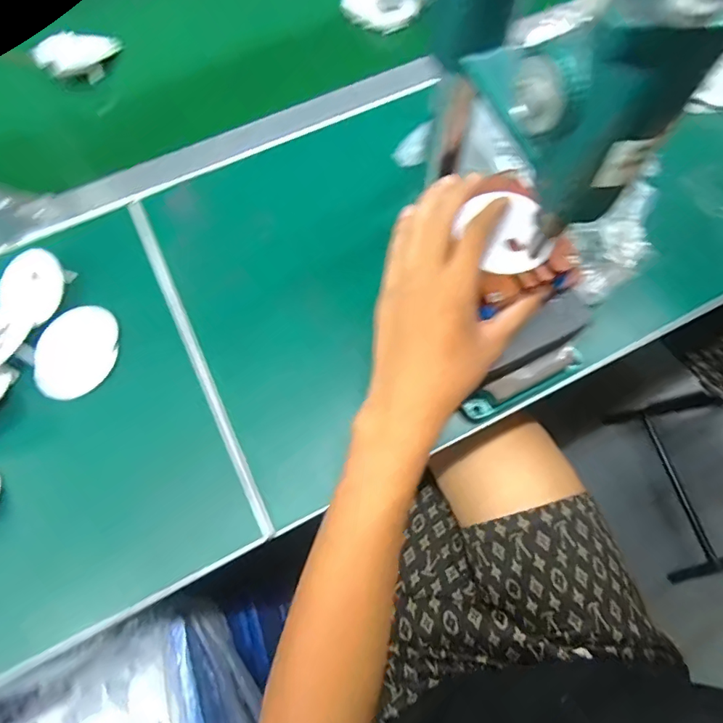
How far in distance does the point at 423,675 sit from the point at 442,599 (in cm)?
6.3

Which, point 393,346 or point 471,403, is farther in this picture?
point 471,403

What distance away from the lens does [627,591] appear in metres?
0.43

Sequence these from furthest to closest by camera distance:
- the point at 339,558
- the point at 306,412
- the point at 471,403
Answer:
the point at 306,412, the point at 471,403, the point at 339,558

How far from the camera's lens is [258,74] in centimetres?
65.2

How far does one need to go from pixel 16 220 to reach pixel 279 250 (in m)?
0.24

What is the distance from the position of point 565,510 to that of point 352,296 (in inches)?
11.14

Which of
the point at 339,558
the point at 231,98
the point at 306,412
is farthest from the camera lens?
the point at 231,98

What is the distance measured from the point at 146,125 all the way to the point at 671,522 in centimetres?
124.2

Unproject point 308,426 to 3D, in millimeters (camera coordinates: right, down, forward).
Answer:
(-46, 57, 408)

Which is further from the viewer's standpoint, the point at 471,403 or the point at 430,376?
the point at 471,403

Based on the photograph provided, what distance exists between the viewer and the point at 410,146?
0.38 metres

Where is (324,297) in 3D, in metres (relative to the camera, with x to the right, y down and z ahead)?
(-0.035, -0.059, 0.432)

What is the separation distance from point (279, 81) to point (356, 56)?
0.12m

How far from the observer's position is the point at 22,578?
13.44 inches

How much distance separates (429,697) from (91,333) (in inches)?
16.77

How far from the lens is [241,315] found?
16.34 inches

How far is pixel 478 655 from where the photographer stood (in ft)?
1.33

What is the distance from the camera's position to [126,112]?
643 mm

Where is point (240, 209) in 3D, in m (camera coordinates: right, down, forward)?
(-0.110, -0.139, 0.426)

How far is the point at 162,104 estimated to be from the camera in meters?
0.65

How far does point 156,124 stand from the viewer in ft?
2.16
